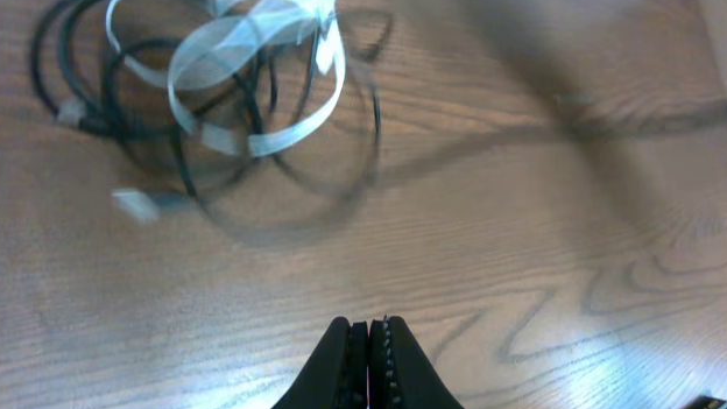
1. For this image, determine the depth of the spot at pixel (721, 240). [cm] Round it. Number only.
62
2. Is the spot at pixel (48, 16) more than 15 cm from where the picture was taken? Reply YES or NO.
YES
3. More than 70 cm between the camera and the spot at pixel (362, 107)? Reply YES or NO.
NO
